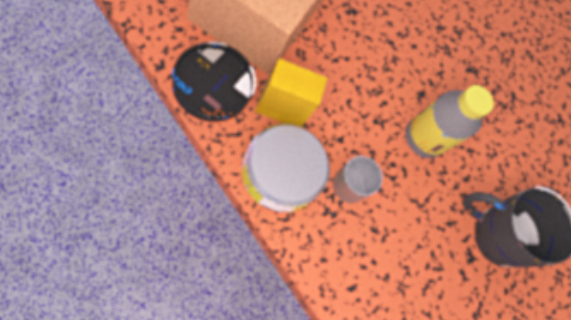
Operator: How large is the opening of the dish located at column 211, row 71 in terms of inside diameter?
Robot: 8.2 cm
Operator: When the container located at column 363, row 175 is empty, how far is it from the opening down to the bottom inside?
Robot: 3.7 cm
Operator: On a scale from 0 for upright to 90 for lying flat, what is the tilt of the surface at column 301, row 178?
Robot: 90 degrees
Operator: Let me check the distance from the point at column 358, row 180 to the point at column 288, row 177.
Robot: 9.1 cm
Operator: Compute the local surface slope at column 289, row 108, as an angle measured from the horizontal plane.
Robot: 90 degrees
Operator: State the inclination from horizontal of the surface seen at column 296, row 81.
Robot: 0 degrees
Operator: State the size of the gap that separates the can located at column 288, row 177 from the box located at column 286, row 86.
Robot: 1.0 cm
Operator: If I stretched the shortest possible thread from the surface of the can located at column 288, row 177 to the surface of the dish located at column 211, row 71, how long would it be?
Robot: 3.2 cm
